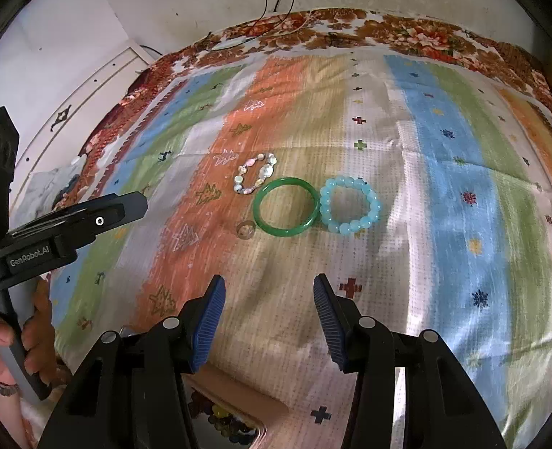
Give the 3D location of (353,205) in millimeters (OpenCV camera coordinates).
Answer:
(81, -20, 221)

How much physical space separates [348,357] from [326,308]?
3.2 centimetres

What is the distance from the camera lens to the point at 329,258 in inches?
8.00

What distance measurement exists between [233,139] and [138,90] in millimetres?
797

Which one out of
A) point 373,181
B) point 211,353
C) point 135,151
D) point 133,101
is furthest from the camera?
point 133,101

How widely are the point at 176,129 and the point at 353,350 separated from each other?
0.491 meters

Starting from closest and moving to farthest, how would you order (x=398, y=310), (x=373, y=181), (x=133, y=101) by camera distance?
(x=398, y=310), (x=373, y=181), (x=133, y=101)

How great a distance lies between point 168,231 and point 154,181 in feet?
0.417

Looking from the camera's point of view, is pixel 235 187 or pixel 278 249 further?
pixel 235 187

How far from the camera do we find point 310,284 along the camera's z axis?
19.5cm

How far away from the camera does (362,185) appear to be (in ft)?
0.744

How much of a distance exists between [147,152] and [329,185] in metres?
0.386

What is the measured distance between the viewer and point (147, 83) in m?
0.719

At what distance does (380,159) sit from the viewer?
0.786 ft

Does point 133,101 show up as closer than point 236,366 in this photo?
No

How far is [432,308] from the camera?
14.9 cm

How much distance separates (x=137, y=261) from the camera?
0.830ft

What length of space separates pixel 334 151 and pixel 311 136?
0.046 m

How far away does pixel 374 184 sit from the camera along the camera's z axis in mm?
229

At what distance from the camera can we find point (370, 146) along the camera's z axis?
0.824ft

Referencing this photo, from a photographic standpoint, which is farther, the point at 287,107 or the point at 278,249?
the point at 287,107

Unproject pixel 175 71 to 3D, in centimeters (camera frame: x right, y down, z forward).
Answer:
(-41.5, -64.1, 69.4)

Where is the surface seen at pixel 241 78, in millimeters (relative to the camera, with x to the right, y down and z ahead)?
(-83, -358, 457)
